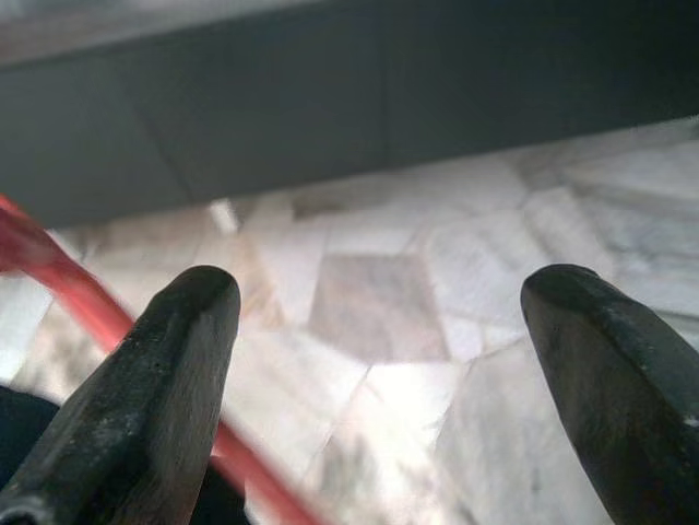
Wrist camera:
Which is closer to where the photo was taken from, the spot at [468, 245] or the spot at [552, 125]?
The spot at [552, 125].
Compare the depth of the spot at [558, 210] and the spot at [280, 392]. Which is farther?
The spot at [558, 210].
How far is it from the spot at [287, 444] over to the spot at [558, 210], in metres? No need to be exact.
0.74 m.
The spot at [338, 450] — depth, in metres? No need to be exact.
0.78 m.
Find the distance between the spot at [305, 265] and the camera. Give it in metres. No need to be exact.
0.99 m.
